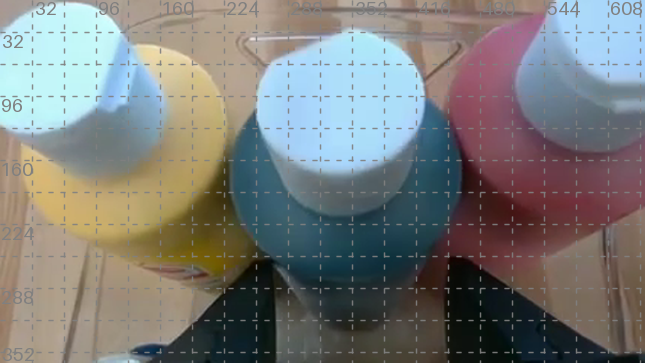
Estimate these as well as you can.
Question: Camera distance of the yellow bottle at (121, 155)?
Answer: 9.4 centimeters.

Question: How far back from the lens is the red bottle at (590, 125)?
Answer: 8.5 centimeters.

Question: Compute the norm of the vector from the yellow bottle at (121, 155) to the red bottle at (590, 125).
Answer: 8.7 centimeters.

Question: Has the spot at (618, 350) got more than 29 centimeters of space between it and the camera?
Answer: No.

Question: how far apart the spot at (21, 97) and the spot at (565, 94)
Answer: 9.3 centimeters.

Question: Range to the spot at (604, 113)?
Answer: 8.0 centimeters.

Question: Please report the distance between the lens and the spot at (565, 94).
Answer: 8.2 centimeters.

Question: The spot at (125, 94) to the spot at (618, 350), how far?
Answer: 23.0 centimeters.

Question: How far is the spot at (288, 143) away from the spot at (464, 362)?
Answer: 5.4 centimeters.

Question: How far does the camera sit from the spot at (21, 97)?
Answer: 8.3 centimeters.

